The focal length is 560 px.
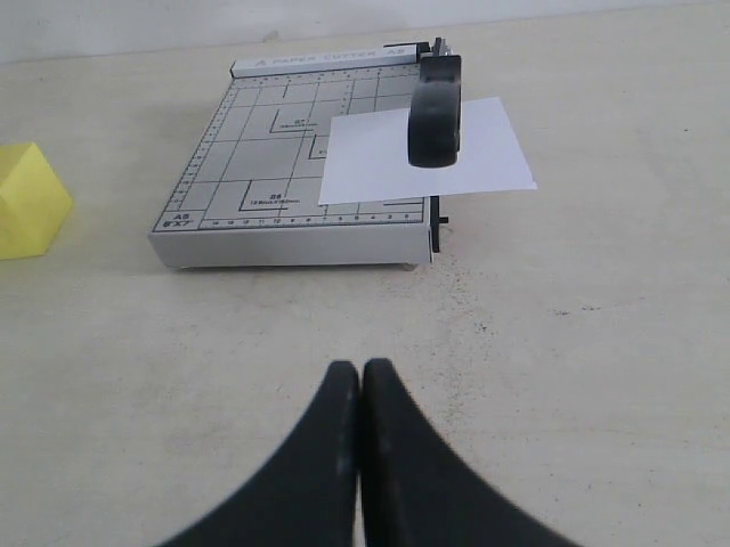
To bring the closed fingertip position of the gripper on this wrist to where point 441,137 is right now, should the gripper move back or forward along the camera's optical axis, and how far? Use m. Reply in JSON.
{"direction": "forward", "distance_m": 0.074}

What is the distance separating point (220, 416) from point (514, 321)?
16.7cm

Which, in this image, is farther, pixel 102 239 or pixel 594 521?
pixel 102 239

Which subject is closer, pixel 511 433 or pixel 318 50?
pixel 511 433

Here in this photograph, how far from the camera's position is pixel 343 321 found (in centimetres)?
33.1

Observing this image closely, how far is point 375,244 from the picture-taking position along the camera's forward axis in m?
0.339

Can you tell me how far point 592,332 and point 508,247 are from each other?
0.251ft

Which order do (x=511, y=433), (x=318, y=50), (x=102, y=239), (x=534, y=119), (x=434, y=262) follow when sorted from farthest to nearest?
(x=318, y=50), (x=534, y=119), (x=102, y=239), (x=434, y=262), (x=511, y=433)

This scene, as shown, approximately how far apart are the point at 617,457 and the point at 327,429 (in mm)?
215

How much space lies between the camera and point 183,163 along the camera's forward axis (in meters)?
0.482

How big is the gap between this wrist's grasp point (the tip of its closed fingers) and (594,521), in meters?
0.172

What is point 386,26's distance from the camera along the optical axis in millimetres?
616

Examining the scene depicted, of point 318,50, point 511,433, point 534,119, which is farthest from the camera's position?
point 318,50

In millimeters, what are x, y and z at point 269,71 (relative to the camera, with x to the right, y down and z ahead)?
(-82, -156, 494)

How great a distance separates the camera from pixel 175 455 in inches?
11.19

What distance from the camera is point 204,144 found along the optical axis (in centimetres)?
42.6

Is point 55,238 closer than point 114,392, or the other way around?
point 114,392

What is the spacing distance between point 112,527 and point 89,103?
1.517 ft

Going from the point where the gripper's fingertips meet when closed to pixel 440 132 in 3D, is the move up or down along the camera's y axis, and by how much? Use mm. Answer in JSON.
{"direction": "up", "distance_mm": 72}

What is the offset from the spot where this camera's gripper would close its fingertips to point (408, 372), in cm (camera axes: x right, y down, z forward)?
(2.5, 3.4, 18.0)

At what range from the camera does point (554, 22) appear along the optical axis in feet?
1.899

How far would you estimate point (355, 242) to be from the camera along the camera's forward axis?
0.340m

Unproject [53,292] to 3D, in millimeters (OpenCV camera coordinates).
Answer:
(-211, 29, 385)

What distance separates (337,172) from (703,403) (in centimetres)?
24.2

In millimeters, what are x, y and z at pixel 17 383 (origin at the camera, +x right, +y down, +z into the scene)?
(-202, 79, 332)

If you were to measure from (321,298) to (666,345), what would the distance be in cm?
19.1

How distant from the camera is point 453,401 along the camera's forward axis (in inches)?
11.20
